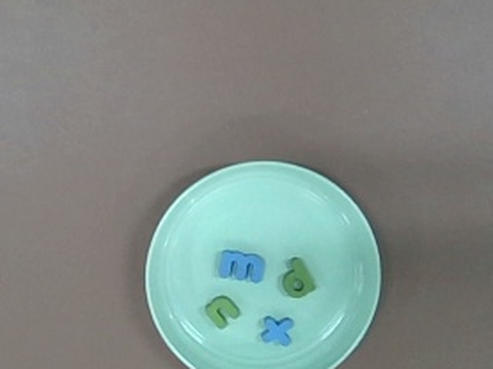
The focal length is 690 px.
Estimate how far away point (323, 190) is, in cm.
58.7
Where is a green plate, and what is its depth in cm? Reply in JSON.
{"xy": [188, 236], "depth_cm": 60.3}
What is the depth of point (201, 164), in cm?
60.5
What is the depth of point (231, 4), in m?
0.595
